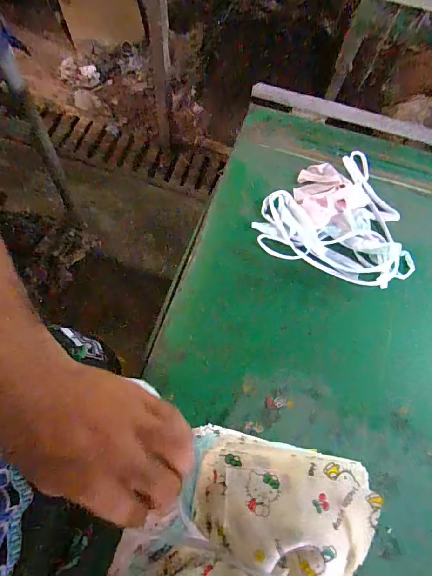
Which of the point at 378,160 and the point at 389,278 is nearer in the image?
the point at 389,278

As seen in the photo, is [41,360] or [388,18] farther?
[388,18]

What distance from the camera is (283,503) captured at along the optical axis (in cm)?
26.6

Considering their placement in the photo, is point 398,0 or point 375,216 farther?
point 398,0

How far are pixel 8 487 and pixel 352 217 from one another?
2.224 feet

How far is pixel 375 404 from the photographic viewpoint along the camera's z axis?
0.602m

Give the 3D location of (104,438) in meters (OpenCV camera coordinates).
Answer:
(-0.071, 0.096, 0.237)

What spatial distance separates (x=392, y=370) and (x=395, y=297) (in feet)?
0.449

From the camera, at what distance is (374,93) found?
116.3 cm

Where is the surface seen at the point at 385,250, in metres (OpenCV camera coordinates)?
(0.321, -0.071, 0.701)

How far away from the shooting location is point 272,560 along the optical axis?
264 mm

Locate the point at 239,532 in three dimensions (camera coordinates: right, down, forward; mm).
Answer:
(17, 175, 265)

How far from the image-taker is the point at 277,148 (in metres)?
0.798

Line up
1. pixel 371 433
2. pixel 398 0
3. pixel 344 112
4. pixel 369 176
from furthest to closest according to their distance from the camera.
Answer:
pixel 398 0 > pixel 344 112 > pixel 369 176 > pixel 371 433

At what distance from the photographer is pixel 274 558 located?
0.263 meters

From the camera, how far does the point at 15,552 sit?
29.0cm

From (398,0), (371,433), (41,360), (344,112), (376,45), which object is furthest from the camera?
(376,45)

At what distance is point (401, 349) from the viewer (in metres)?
0.635

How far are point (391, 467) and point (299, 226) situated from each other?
17.23 inches

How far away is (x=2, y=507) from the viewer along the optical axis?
27.6 centimetres

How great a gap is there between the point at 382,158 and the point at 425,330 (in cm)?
38.7

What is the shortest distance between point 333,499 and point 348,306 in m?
0.444

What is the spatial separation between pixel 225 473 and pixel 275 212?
0.551m
